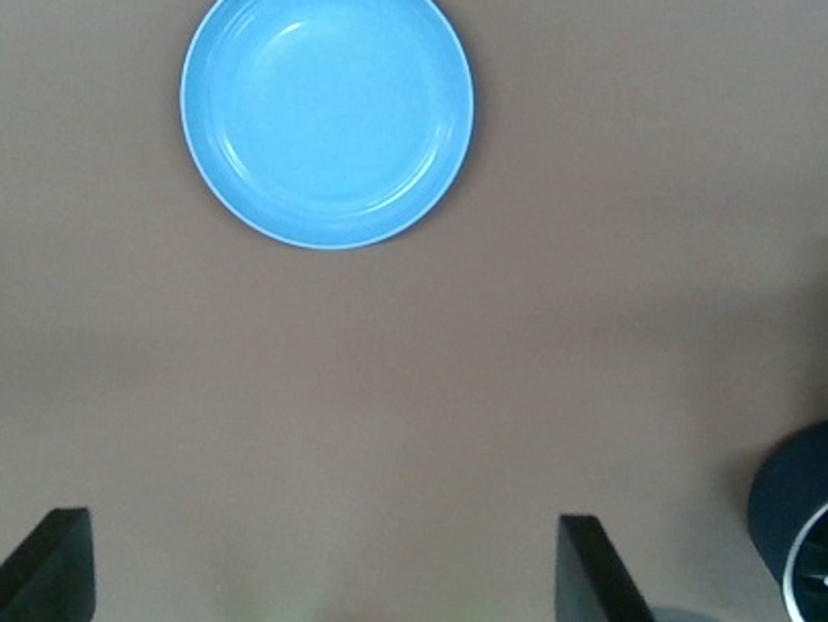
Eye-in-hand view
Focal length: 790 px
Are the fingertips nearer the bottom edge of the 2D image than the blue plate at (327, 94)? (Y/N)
Y.
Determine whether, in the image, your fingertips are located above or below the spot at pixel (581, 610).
Above.
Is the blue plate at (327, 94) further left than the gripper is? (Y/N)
Y
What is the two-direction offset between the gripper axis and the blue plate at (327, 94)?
0.025 metres left / 0.119 metres up.
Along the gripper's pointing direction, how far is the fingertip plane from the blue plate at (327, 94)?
Approximately 0.401 metres.
